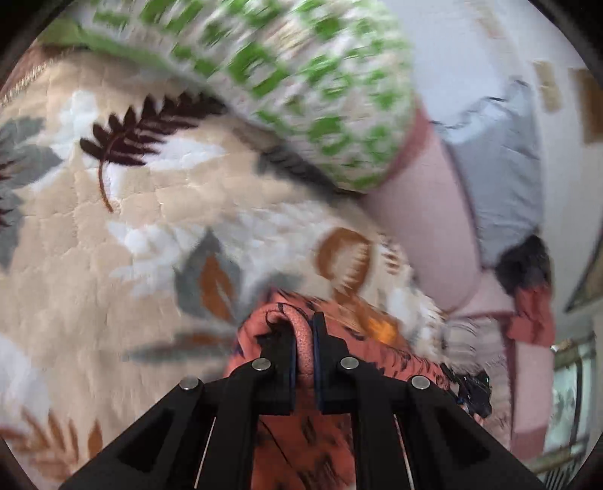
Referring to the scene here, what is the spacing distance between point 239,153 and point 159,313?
15.3cm

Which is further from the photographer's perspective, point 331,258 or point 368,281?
point 368,281

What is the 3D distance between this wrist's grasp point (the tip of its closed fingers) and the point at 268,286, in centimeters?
7.6

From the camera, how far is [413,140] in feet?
1.122

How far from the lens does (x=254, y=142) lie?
207mm

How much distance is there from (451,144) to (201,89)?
528 mm

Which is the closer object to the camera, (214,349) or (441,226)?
(214,349)

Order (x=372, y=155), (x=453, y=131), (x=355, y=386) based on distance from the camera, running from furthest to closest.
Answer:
1. (x=453, y=131)
2. (x=372, y=155)
3. (x=355, y=386)

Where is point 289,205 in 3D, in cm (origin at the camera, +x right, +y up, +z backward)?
(-1.1, 5.6, -23.6)

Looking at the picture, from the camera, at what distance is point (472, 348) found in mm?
703

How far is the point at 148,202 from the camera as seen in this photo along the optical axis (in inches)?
5.22

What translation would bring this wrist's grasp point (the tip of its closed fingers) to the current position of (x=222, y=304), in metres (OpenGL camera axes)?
(-0.058, 0.001, -0.033)

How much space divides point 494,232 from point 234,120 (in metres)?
0.788

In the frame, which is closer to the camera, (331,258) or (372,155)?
(372,155)

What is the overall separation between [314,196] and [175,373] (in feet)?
0.776

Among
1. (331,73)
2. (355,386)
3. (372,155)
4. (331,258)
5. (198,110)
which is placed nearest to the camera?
(355,386)

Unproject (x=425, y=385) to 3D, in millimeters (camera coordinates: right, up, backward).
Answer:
(42, -43, -61)

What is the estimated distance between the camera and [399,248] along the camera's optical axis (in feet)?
1.618

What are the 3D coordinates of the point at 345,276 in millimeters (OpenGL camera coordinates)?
(59, -24, -300)

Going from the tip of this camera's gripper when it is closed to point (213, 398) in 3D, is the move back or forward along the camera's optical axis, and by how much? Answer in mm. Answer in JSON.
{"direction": "back", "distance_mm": 69}

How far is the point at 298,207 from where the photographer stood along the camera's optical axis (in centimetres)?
24.8

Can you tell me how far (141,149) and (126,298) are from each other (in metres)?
0.112

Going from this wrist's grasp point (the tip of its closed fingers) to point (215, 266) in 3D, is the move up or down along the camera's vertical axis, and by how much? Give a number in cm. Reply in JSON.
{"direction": "up", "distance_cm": 2.9}

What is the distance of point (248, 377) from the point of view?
0.068 meters

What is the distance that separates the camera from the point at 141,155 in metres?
0.131

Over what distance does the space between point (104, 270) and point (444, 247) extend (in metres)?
0.621

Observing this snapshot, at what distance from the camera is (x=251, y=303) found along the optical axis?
0.601ft
